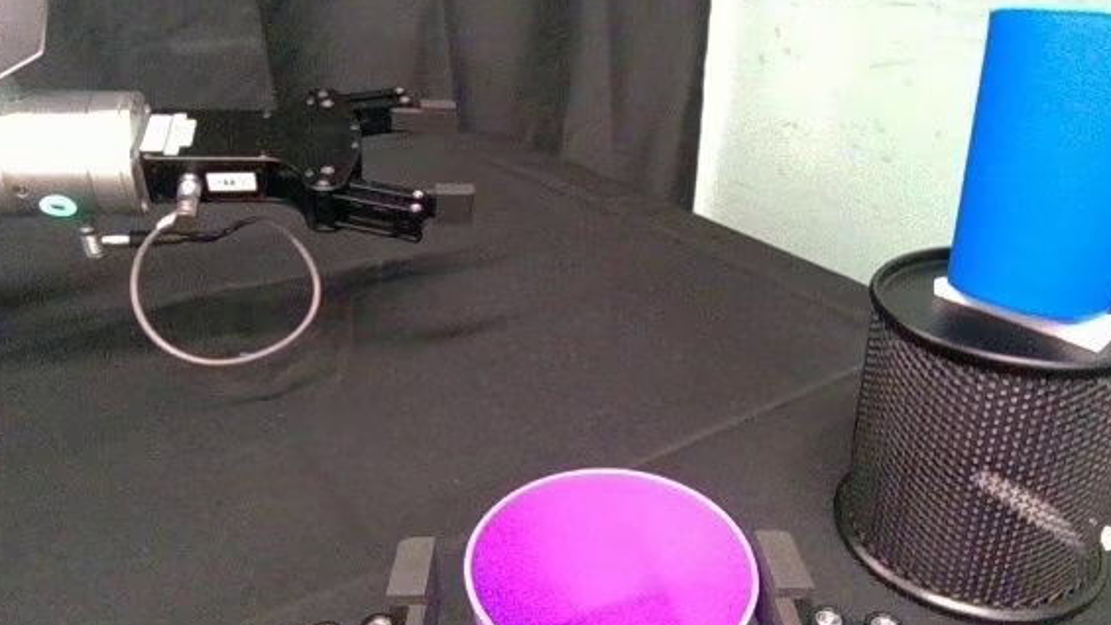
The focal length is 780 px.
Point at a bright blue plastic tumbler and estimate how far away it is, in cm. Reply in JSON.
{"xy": [1064, 183], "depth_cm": 20.6}
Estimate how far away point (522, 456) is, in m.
0.34
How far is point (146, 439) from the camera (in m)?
0.35
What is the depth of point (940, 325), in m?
0.23
